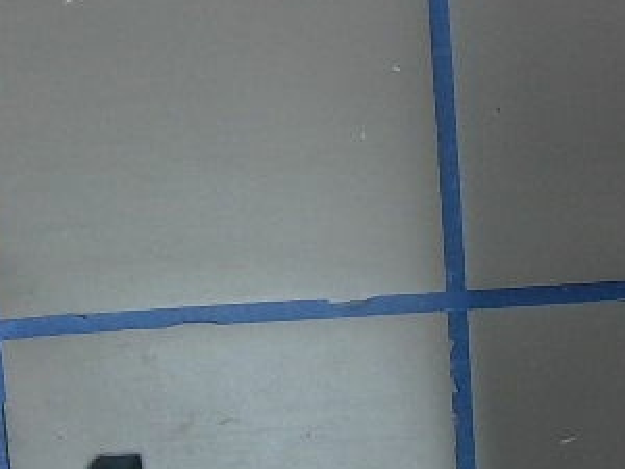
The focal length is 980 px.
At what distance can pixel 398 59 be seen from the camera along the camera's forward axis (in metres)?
0.467

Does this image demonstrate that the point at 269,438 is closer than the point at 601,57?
No

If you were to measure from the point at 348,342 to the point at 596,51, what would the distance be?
18.4cm

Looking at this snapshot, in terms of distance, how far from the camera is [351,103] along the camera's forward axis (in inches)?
18.56

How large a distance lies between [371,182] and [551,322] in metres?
0.111

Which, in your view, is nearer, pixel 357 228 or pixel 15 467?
pixel 357 228

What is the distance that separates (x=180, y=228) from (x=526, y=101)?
0.590 ft

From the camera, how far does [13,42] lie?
488mm

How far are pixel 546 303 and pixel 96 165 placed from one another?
0.759ft

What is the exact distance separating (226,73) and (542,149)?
0.157 metres

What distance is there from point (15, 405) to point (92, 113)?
0.505ft

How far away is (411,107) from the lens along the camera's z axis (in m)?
0.468

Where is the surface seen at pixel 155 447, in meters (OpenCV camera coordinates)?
(-0.079, 0.108, 0.499)

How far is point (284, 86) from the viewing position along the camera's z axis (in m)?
0.475

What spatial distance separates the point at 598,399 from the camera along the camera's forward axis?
470 mm

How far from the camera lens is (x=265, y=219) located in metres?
0.482

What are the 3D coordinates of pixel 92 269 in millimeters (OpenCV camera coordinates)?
(-109, 18, 494)

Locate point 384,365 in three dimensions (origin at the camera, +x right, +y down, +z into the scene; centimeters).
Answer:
(3.6, 6.5, 48.1)

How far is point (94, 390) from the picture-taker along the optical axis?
0.500m

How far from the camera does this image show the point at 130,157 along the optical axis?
487 millimetres
